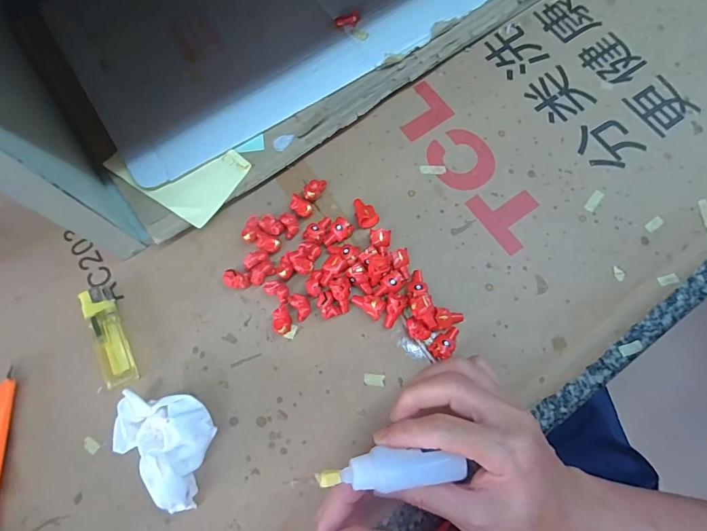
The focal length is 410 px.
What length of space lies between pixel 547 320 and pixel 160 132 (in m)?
0.348

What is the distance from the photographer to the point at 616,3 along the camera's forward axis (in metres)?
0.404

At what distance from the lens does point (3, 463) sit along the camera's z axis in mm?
288

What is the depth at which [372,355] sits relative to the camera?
311 mm

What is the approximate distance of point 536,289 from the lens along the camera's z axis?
0.323m

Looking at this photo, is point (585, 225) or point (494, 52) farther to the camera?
point (494, 52)

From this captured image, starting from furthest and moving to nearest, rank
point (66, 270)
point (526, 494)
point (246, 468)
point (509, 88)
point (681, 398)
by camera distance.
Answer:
point (681, 398), point (509, 88), point (66, 270), point (246, 468), point (526, 494)

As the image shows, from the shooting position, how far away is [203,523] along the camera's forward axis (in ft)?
0.920

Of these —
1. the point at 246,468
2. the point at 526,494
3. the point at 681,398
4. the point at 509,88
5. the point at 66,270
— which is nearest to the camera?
the point at 526,494

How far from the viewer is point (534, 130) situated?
36.4 cm

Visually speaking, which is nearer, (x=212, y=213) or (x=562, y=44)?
(x=212, y=213)

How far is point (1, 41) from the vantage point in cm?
38.2

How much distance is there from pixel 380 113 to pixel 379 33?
73 mm

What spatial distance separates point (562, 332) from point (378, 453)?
0.176 m

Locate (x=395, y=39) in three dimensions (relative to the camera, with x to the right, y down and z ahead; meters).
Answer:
(0.037, -0.203, 0.371)

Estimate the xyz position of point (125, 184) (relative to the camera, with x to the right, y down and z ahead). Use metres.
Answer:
(-0.184, -0.065, 0.333)

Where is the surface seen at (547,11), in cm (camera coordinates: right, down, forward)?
(18.9, -24.8, 40.3)

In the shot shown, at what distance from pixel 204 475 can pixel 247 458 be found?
31mm

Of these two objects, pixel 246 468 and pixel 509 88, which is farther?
pixel 509 88

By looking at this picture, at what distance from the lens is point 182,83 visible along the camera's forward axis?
360 millimetres

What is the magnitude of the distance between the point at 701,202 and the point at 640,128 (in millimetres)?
80

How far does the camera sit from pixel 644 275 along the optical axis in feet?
1.074

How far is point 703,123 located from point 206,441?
480mm
